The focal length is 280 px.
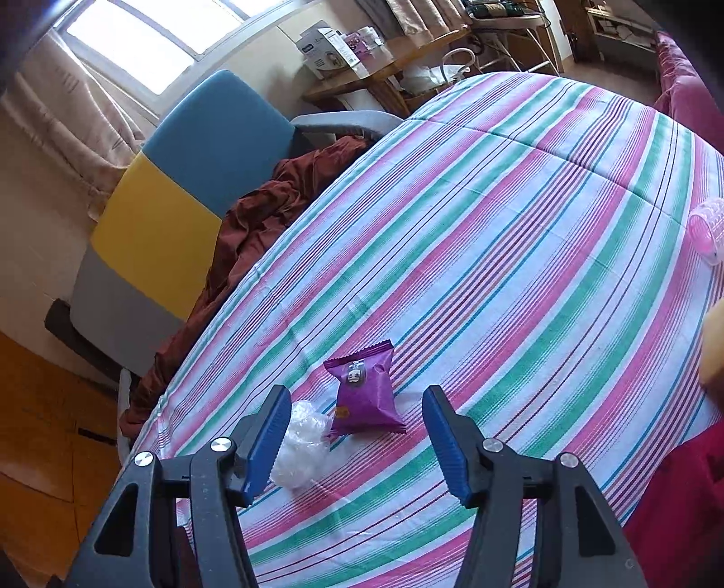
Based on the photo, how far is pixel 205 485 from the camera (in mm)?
56

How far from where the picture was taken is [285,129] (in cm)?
70.1

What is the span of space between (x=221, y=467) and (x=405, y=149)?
0.381 m

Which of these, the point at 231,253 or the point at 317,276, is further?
the point at 231,253

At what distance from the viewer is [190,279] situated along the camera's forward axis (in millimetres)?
811

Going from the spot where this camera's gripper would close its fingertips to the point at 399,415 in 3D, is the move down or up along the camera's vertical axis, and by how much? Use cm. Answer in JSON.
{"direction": "down", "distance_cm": 3.3}

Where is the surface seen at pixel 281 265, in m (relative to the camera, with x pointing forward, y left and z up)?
(0.351, 0.098, 0.066)

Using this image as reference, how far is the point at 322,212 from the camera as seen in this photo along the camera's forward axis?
0.353 meters

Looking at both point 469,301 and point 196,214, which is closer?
point 469,301

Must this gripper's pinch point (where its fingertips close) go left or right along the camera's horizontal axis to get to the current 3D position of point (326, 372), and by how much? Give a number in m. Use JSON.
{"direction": "left", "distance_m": 0.027}

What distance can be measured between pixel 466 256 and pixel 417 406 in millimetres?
125

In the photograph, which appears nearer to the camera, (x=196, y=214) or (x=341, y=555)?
(x=341, y=555)

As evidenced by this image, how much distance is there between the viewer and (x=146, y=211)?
0.650 meters

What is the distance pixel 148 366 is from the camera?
0.891 m

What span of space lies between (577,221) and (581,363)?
11.6 cm

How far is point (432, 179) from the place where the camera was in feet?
0.881

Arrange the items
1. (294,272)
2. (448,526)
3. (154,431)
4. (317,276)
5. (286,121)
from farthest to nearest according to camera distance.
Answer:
(286,121) > (154,431) > (294,272) > (317,276) > (448,526)

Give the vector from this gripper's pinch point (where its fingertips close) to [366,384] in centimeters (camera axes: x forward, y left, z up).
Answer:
(5.2, -0.6, -0.9)

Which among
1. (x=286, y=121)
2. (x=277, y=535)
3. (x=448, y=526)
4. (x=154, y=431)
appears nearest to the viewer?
(x=448, y=526)

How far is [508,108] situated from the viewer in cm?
25.1

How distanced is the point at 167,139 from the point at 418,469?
3.243 ft

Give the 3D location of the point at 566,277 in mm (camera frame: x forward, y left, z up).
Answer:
(154, -149, 27)

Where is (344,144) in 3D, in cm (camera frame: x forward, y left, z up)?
(46.7, 2.3, 33.5)

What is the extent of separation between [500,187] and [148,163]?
93.9cm

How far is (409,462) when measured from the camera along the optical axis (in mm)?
167

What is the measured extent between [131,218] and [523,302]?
1009 millimetres

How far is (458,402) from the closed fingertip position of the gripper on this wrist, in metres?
0.079
